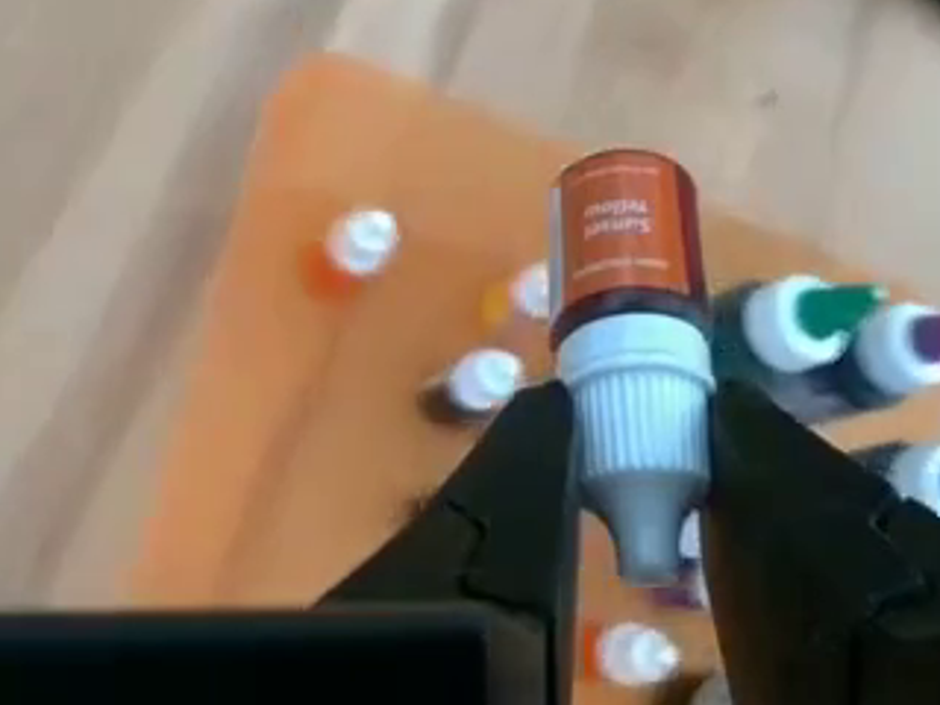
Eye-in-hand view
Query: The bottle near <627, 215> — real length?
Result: 44 mm
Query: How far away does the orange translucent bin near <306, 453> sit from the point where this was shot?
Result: 283 mm
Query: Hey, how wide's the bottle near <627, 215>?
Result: 15 mm
